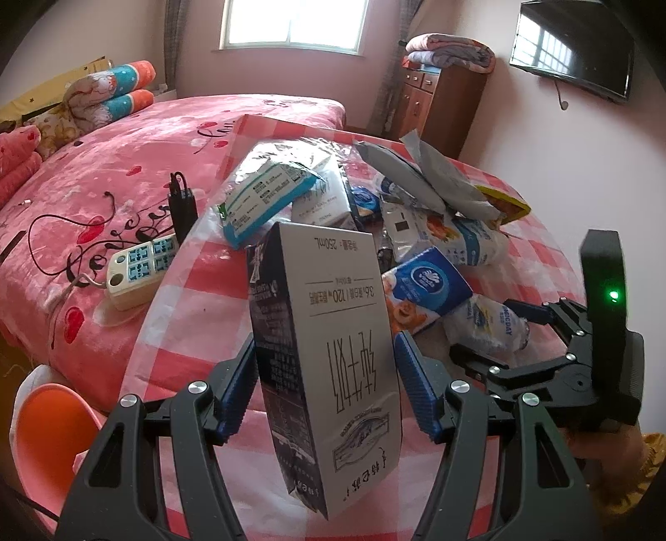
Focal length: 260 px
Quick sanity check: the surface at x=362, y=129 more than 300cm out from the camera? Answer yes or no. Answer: no
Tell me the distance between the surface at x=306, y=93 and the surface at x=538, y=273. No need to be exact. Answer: They're about 256cm apart.
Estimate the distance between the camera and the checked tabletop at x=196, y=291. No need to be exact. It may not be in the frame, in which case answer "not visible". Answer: Estimated at 18cm.
